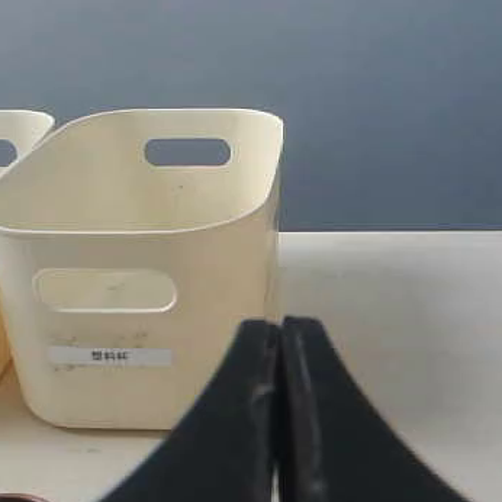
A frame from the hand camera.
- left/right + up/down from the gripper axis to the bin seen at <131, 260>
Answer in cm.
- 7.9 cm to the left, 10.4 cm down
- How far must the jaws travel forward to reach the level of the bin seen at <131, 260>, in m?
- roughly 0.245 m
